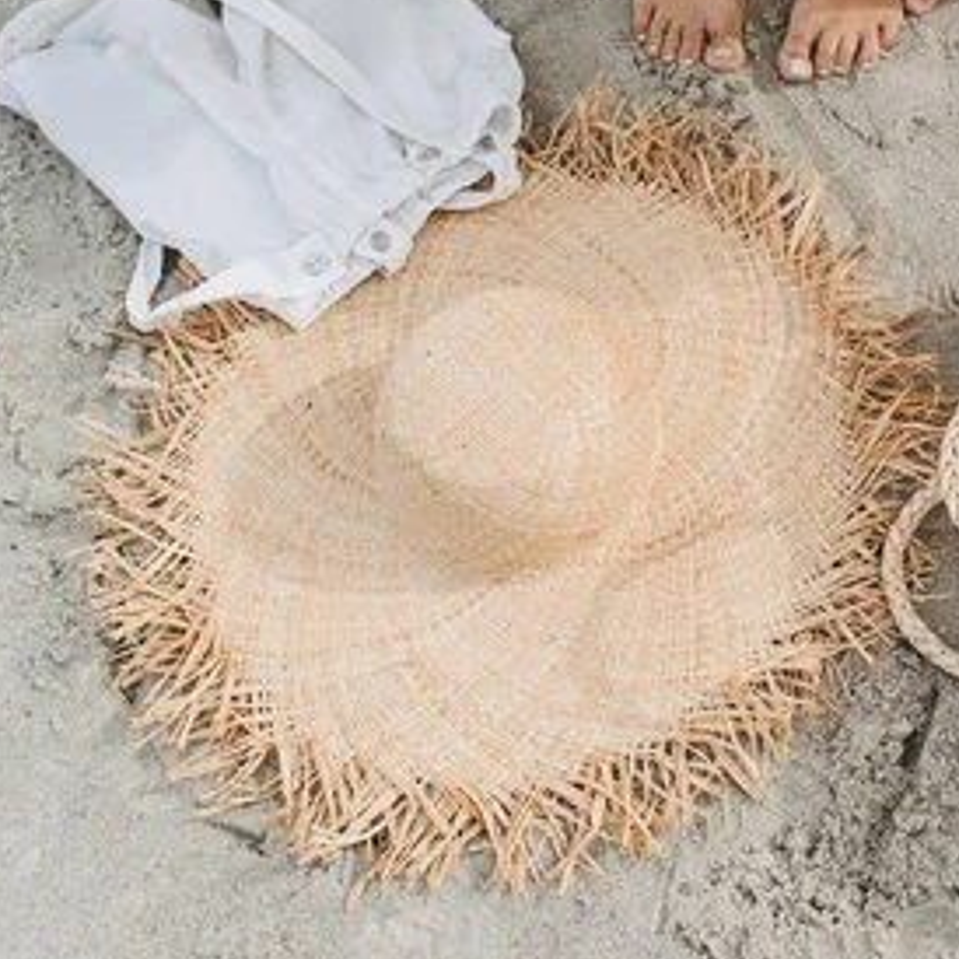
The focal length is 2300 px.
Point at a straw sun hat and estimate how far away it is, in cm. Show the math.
Position in the image: (519, 516)
Edge pixels: (155, 733), (876, 299)
Apparent size = √((876 − 155)² + (733 − 299)²) = 842 px
Physical size ≈ 60.4 cm
Depth = focal length × physical size ÷ apparent size = 2300 × 60.4 ÷ 842 = 165.0 cm
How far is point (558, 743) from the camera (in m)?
1.607
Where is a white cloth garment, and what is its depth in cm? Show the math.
Position in the image: (278, 103)
Edge pixels: (12, 110), (516, 96)
Apparent size = √((516 − 12)² + (110 − 96)²) = 504 px
Physical size ≈ 41.0 cm
Depth = focal length × physical size ÷ apparent size = 2300 × 41.0 ÷ 504 = 187.1 cm
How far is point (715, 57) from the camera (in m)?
1.962
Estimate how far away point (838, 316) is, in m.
1.777
